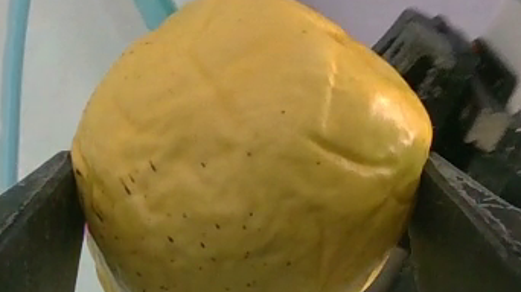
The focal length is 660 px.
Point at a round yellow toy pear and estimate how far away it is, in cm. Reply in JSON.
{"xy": [253, 139], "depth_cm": 11.2}
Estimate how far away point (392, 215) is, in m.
0.123
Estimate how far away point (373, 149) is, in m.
0.118
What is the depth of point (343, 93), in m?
0.117
